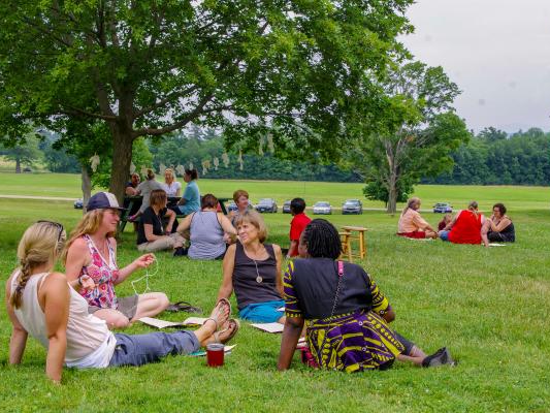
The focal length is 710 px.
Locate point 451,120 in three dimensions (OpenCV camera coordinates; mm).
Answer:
(14318, -6991, 57344)

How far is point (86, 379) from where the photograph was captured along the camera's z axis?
221 inches

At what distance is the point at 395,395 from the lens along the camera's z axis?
5.35m

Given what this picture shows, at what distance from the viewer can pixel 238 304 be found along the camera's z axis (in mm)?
8454

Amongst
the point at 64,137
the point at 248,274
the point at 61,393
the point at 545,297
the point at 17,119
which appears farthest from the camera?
the point at 64,137

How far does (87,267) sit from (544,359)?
14.8 feet

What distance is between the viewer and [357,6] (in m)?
18.8

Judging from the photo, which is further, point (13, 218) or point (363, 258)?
point (13, 218)

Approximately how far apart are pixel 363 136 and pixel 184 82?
5822 mm

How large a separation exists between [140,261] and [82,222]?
86cm

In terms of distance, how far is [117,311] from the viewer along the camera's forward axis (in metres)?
7.57

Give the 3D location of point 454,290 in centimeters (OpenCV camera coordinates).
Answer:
(278, 130, 1095)

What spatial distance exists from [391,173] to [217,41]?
148ft

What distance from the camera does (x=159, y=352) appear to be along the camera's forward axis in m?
6.31

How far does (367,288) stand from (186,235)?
36.3 feet

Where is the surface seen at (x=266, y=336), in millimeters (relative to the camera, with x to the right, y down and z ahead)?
(-88, 1373, 7496)

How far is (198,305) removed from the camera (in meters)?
9.28

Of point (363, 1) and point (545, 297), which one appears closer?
point (545, 297)

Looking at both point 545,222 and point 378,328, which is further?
point 545,222

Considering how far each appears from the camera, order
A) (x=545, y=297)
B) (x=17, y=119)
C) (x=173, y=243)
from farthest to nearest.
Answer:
1. (x=17, y=119)
2. (x=173, y=243)
3. (x=545, y=297)

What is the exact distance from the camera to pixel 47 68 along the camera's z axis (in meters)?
17.1

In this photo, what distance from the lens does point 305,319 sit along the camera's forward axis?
601cm

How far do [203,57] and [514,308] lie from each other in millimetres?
10081
